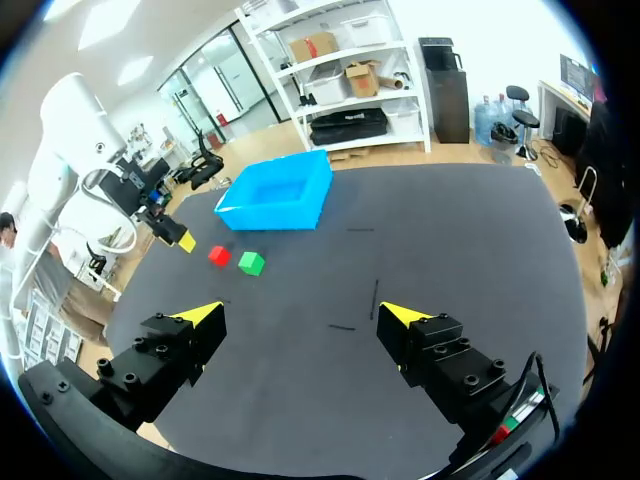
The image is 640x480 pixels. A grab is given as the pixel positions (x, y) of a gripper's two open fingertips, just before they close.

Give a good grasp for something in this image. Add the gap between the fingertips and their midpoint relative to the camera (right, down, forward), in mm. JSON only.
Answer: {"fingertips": [[253, 249], [254, 285]], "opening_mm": 83, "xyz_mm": [-99, 60, 373]}

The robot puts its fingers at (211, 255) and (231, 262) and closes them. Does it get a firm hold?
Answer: Yes

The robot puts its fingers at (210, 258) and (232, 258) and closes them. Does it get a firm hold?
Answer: Yes

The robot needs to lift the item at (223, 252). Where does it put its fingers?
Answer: [[213, 267], [230, 247]]

